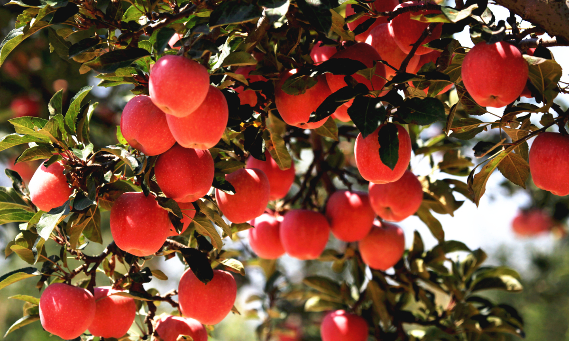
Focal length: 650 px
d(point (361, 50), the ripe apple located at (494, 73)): 7.9 in
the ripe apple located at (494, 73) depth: 29.8 in
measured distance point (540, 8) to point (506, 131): 6.4 in
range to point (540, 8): 30.7 in
